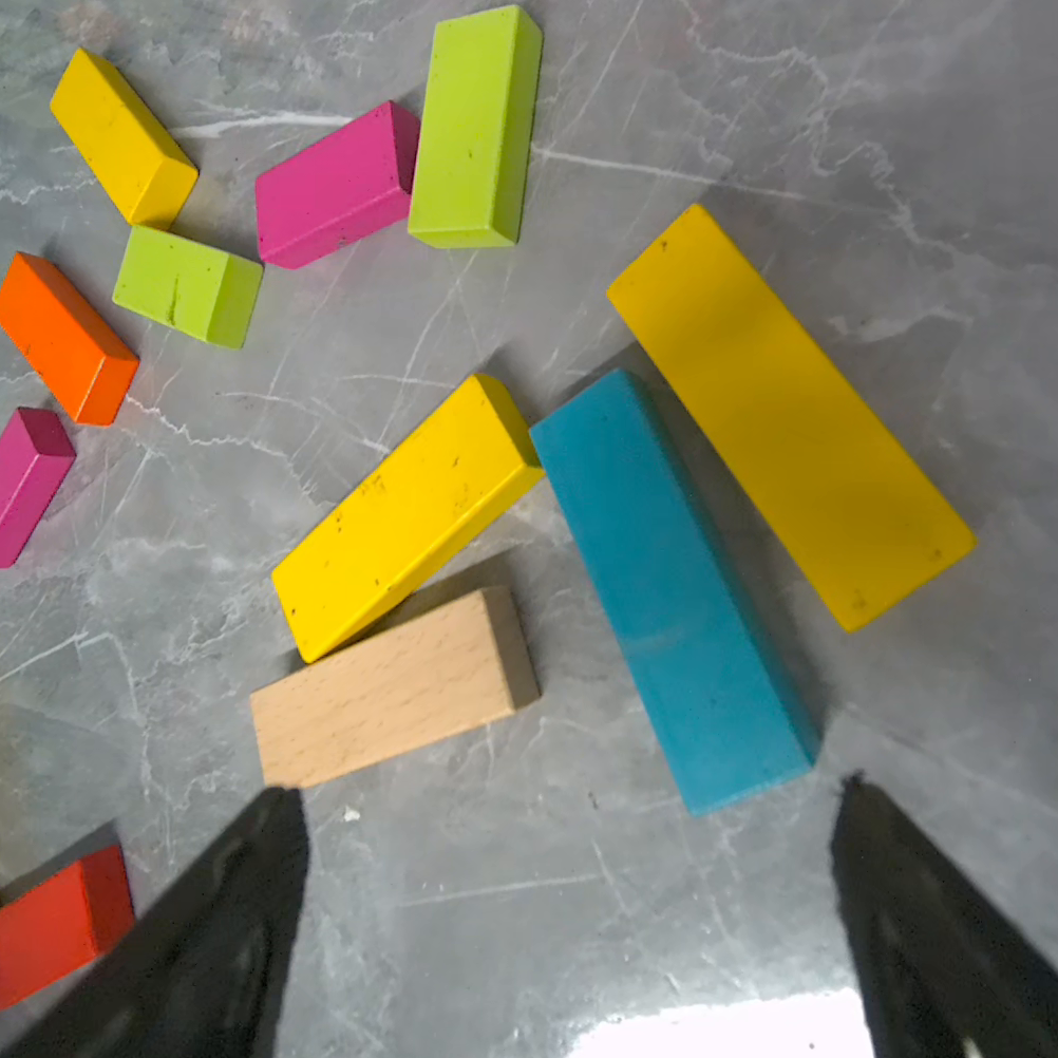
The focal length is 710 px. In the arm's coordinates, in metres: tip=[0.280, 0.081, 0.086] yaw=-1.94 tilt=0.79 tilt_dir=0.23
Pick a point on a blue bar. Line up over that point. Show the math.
Blue bar: pixel (671, 588)
Where the gripper would land: (691, 728)
Offset right in the picture ~ -0.004 m
Offset up in the picture ~ 0.027 m
Picture right, in the arm's axes = (cos(yaw), sin(yaw)) = (cos(-1.94), sin(-1.94)) = (-0.361, -0.933)
Picture up, in the arm's axes = (-sin(yaw), cos(yaw)) = (0.933, -0.361)
Move = offset right * picture right + offset up * picture up = -0.004 * (-0.361, -0.933) + 0.027 * (0.933, -0.361) = (0.027, -0.006) m
New position = tip + move = (0.280, 0.081) + (0.027, -0.006) = (0.307, 0.075) m
Length of the move = sqrt(0.027**2 + (-0.006)**2) = 0.028 m
Already lined up (within 0.02 m)? 0.028 >= 0.02, so no
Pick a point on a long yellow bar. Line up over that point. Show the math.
Long yellow bar: pixel (787, 417)
Where the gripper would land: (691, 728)
Offset right in the picture ~ 0.022 m
Offset up in the picture ~ 0.061 m
Picture right, in the arm's axes = (cos(yaw), sin(yaw)) = (cos(-1.94), sin(-1.94)) = (-0.361, -0.933)
Picture up, in the arm's axes = (-sin(yaw), cos(yaw)) = (0.933, -0.361)
Move = offset right * picture right + offset up * picture up = 0.022 * (-0.361, -0.933) + 0.061 * (0.933, -0.361) = (0.049, -0.043) m
New position = tip + move = (0.280, 0.081) + (0.049, -0.043) = (0.329, 0.038) m
Length of the move = sqrt(0.049**2 + (-0.043)**2) = 0.065 m
Already lined up (within 0.02 m)? 0.065 >= 0.02, so no
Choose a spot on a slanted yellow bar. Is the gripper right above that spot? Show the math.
Slanted yellow bar: pixel (401, 517)
Where the gripper would land: (691, 728)
Offset right in the picture ~ -0.081 m
Offset up in the picture ~ 0.043 m
Picture right, in the arm's axes = (cos(yaw), sin(yaw)) = (cos(-1.94), sin(-1.94)) = (-0.361, -0.933)
Picture up, in the arm's axes = (-sin(yaw), cos(yaw)) = (0.933, -0.361)
Move = offset right * picture right + offset up * picture up = -0.081 * (-0.361, -0.933) + 0.043 * (0.933, -0.361) = (0.069, 0.060) m
New position = tip + move = (0.280, 0.081) + (0.069, 0.060) = (0.349, 0.141) m
Length of the move = sqrt(0.069**2 + 0.060**2) = 0.091 m
Lined up (within 0.02 m)? 0.091 >= 0.02, so no
